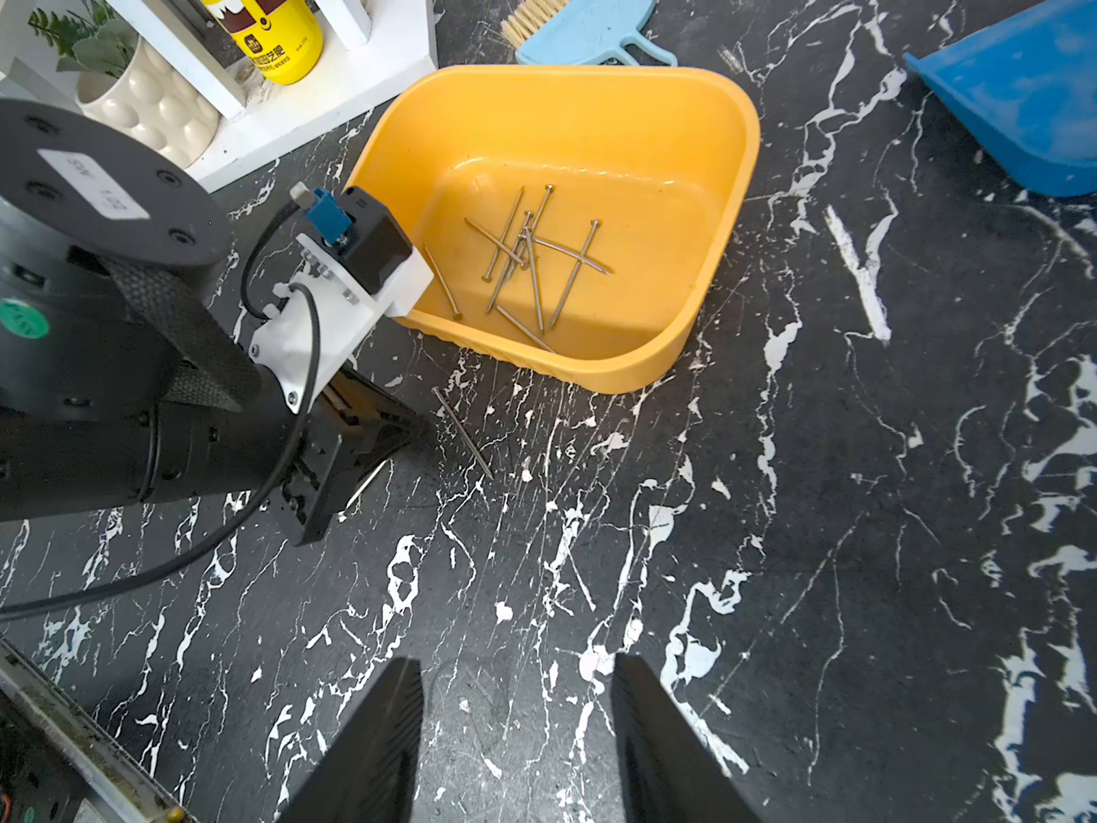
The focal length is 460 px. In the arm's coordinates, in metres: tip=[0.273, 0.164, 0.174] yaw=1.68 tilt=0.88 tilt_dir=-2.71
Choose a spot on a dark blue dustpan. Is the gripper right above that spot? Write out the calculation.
Dark blue dustpan: pixel (1065, 98)
Going straight down, the gripper lands at: (629, 633)
Offset right in the picture ≈ 0.234 m
Offset up in the picture ≈ 0.237 m
Picture right, in the arm's axes = (cos(yaw), sin(yaw)) = (cos(1.68), sin(1.68)) = (-0.109, 0.994)
Picture up, in the arm's axes = (-sin(yaw), cos(yaw)) = (-0.994, -0.109)
Move = offset right × picture right + offset up × picture up = 0.234 × (-0.109, 0.994) + 0.237 × (-0.994, -0.109) = (-0.261, 0.207) m
New position = tip + move = (0.273, 0.164) + (-0.261, 0.207) = (0.012, 0.371) m
Length of the move = √((-0.261)² + 0.207²) = 0.333 m
Lined up (within 0.02 m)? 0.333 ≥ 0.02, so no
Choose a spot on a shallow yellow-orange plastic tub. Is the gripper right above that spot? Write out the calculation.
Shallow yellow-orange plastic tub: pixel (640, 141)
Going straight down, the gripper lands at: (629, 633)
Offset right in the picture ≈ 0.032 m
Offset up in the picture ≈ 0.263 m
Picture right, in the arm's axes = (cos(yaw), sin(yaw)) = (cos(1.68), sin(1.68)) = (-0.109, 0.994)
Picture up, in the arm's axes = (-sin(yaw), cos(yaw)) = (-0.994, -0.109)
Move = offset right × picture right + offset up × picture up = 0.032 × (-0.109, 0.994) + 0.263 × (-0.994, -0.109) = (-0.265, 0.003) m
New position = tip + move = (0.273, 0.164) + (-0.265, 0.003) = (0.008, 0.167) m
Length of the move = √((-0.265)² + 0.003²) = 0.265 m
Lined up (within 0.02 m)? 0.265 ≥ 0.02, so no
